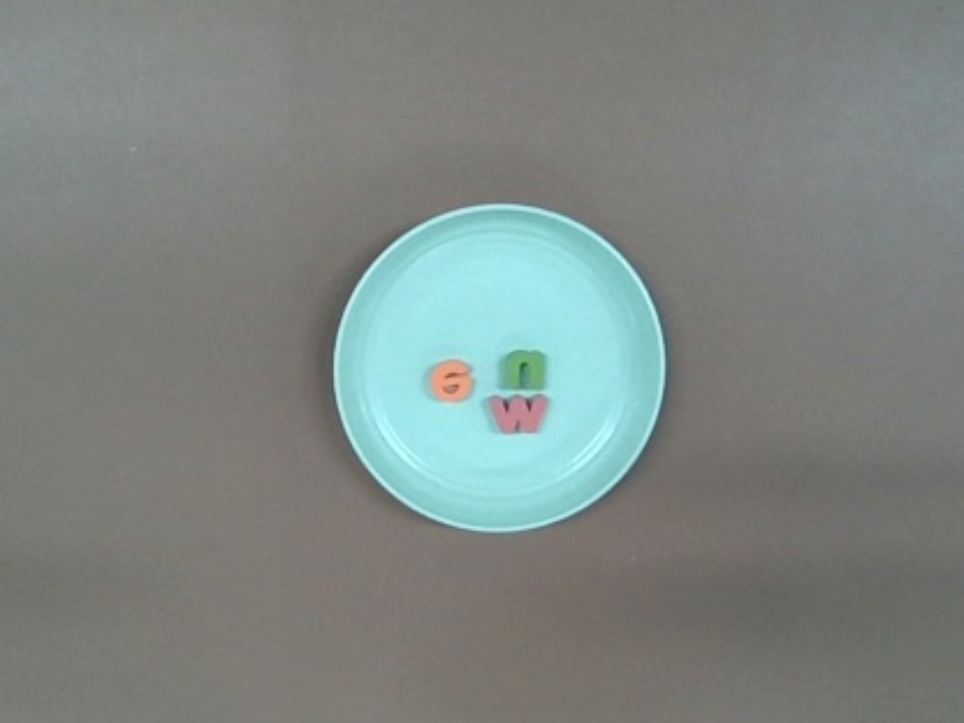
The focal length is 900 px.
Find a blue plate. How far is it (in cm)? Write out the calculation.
Pixel: (497, 341)
Edges: (334, 368), (663, 368)
Apparent size = 663 - 334 = 329 px
Actual size ≈ 19.8 cm
Depth = focal length * actual size / apparent size = 900 * 19.8 / 329 = 54.2 cm
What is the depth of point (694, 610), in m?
0.602
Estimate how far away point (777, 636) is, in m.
0.607
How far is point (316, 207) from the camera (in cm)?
54.0
